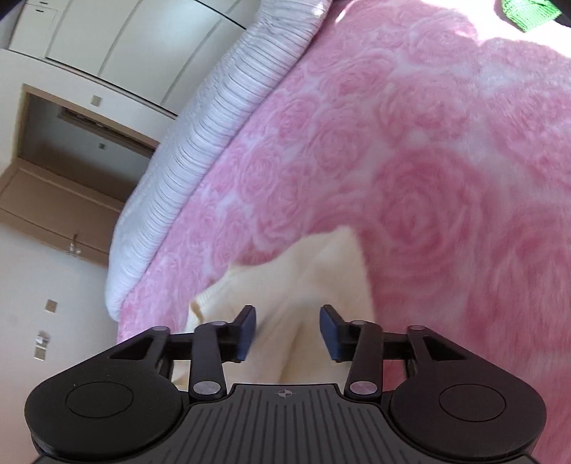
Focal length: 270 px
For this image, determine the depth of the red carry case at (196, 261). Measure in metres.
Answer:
Can't see any red carry case.
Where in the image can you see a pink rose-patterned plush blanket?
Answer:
(410, 150)
